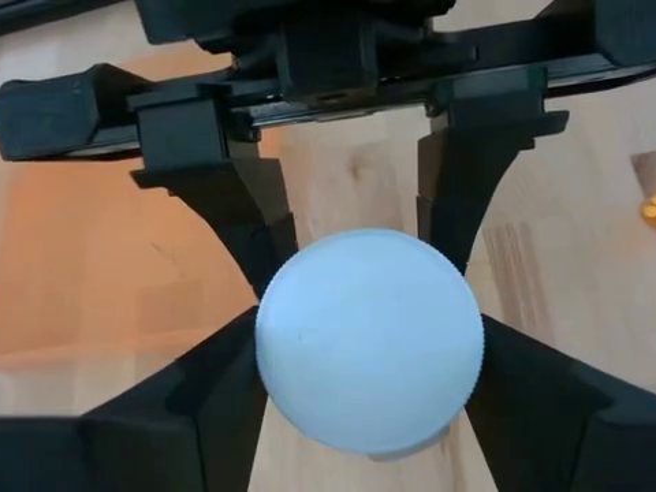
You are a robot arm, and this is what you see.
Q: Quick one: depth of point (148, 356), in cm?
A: It's roughly 29.1 cm from the lens.
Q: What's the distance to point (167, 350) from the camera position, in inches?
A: Maybe 11.4 in.
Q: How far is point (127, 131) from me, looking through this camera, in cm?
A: I'd estimate 11.3 cm.
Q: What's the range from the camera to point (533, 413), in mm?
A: Point (533, 413) sits about 71 mm away.
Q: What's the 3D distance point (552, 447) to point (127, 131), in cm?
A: Roughly 11.5 cm.
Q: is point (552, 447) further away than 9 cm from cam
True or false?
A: False.
